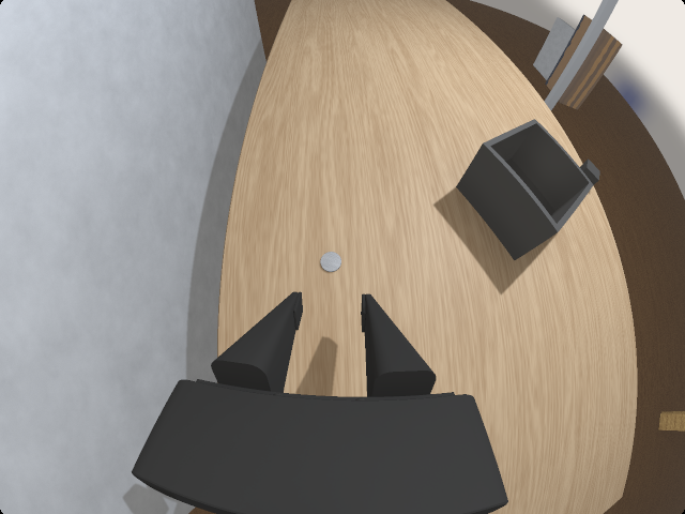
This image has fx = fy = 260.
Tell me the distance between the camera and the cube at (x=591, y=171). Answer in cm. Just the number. 25.5
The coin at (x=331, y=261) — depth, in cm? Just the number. 23.2
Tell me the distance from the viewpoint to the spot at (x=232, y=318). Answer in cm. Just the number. 21.5
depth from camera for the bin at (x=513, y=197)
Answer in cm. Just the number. 19.9
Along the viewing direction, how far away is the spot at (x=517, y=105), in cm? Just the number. 33.4
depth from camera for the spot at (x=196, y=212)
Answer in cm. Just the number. 51.0
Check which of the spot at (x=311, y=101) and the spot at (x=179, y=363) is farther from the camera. spot at (x=179, y=363)
